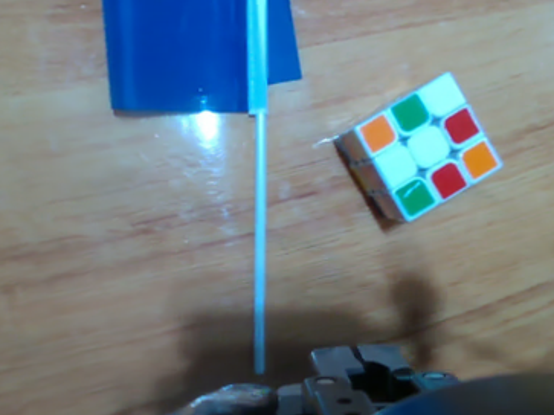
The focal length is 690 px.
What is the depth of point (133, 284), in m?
0.39
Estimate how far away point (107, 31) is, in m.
0.39
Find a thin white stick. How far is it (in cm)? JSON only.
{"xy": [254, 22], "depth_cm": 38.9}
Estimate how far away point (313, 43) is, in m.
0.39
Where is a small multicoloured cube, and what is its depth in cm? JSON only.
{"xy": [420, 153], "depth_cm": 34.2}
